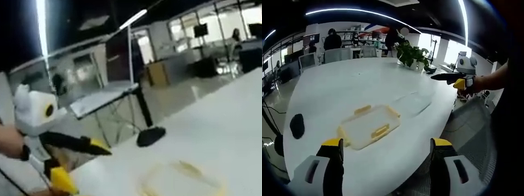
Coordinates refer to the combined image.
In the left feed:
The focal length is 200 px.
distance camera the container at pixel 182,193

It's 0.32 metres away.

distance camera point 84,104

It's 0.84 metres away.

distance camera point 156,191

It's 0.36 metres away.

